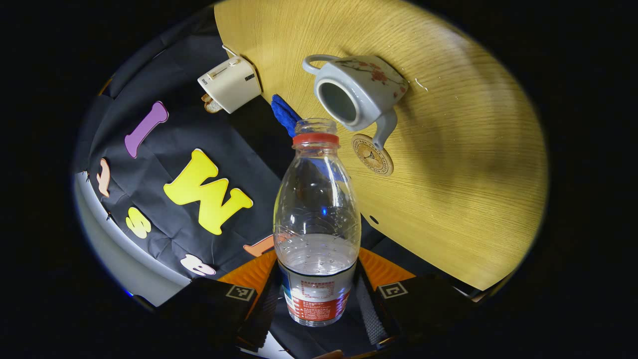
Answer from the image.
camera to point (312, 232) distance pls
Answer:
8.2 centimetres
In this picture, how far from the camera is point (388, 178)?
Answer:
29.2 centimetres
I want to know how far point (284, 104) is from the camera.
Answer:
40.2 centimetres
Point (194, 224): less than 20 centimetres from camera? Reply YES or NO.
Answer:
NO
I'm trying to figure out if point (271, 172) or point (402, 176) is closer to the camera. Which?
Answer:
point (402, 176)
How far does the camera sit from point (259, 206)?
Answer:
61.0 centimetres
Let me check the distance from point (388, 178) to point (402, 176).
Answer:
4.4 centimetres
